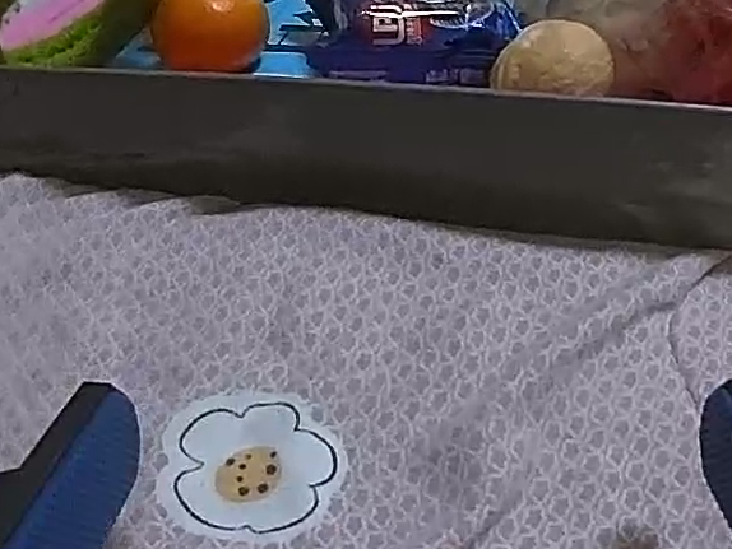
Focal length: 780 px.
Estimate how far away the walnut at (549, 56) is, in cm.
20.2
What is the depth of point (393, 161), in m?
0.187
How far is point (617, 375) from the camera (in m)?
0.155
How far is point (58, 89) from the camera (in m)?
0.193
